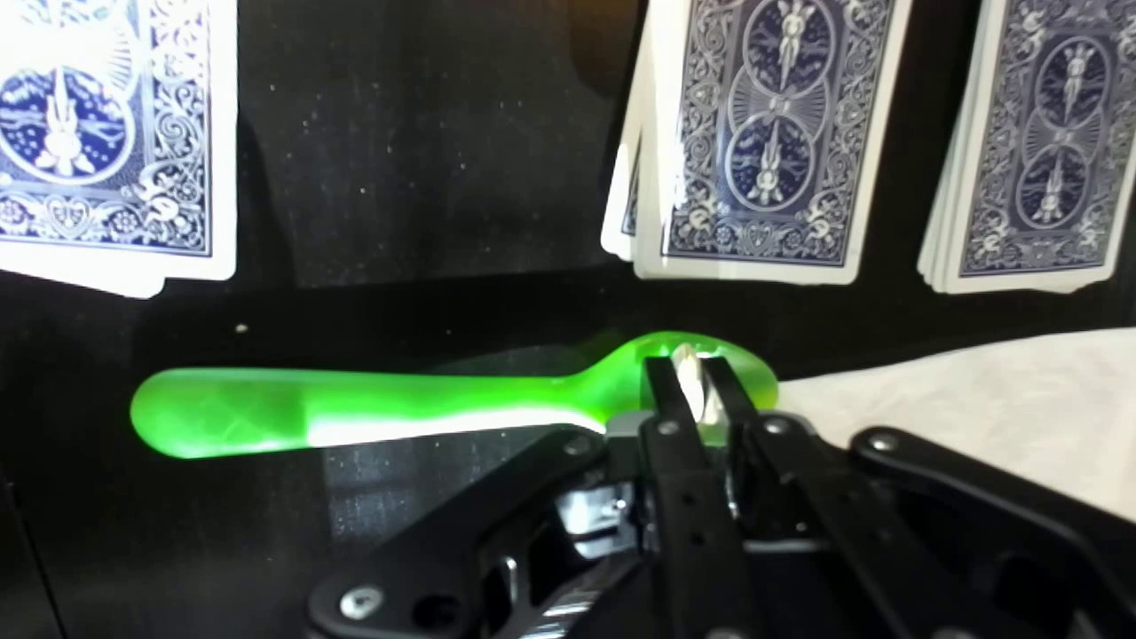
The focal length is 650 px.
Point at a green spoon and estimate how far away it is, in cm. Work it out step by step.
Location: (444, 398)
Endpoints: (131, 402), (778, 387)
Size in pixels = sqrt((778 - 131)^2 + (402 - 387)^2) = 647 px
True size ≈ 16.0 cm
Depth = focal length * true size / size in pixels = 650 * 16.0 / 647 = 16.1 cm
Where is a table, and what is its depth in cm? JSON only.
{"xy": [399, 178], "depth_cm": 15.3}
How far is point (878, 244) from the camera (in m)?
0.187
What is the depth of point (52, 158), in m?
0.136
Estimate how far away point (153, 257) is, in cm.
14.6
